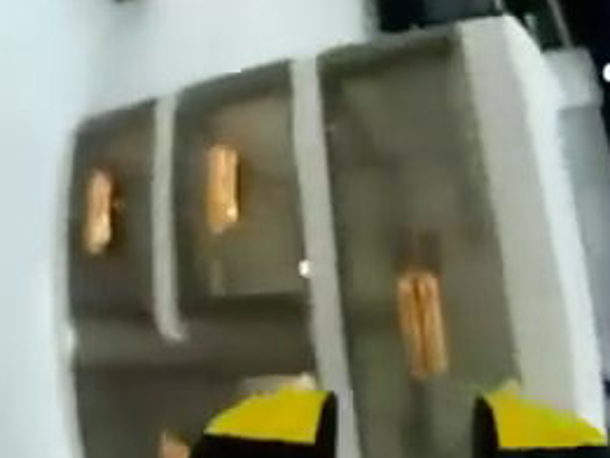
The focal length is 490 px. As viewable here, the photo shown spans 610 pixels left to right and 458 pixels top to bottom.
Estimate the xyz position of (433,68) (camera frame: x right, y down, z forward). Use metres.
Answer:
(0.048, -0.061, 0.176)

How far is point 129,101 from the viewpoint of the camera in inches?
11.95

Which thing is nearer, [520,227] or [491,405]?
[491,405]

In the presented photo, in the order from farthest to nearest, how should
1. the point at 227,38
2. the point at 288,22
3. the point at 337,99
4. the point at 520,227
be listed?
the point at 288,22 → the point at 227,38 → the point at 337,99 → the point at 520,227

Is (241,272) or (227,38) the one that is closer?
(241,272)

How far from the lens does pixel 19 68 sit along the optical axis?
0.21m

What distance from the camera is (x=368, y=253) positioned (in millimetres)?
173

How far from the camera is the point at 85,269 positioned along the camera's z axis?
227mm

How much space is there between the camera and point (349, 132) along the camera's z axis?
0.18 m

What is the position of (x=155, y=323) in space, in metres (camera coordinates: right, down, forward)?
(-0.066, 0.042, 0.207)

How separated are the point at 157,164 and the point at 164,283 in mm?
53

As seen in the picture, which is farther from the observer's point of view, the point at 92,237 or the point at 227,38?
the point at 227,38

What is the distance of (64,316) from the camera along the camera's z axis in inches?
8.98

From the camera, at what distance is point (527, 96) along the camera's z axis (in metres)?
0.16

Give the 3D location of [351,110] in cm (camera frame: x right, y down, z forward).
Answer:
(1.7, -4.5, 18.6)

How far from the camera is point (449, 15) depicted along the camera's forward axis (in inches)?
187.86

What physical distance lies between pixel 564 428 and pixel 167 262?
0.17 m

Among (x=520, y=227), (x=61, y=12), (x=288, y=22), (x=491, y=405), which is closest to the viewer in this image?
(x=491, y=405)

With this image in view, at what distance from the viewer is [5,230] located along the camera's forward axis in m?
0.20

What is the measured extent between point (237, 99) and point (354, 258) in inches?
3.43

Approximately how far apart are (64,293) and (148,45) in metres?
0.19

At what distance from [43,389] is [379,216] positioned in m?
0.18
